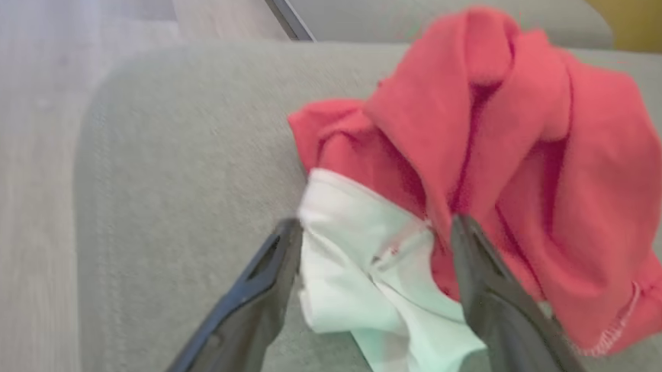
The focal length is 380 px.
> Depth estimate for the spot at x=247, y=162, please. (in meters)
Roughly 0.251 m from the viewpoint.
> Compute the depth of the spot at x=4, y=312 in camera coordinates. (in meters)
The spot at x=4, y=312 sits about 0.529 m away.
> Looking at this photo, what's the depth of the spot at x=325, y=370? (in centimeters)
16.7 cm from the camera.
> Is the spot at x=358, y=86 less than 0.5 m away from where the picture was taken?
Yes.
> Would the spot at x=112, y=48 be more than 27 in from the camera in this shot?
Yes.
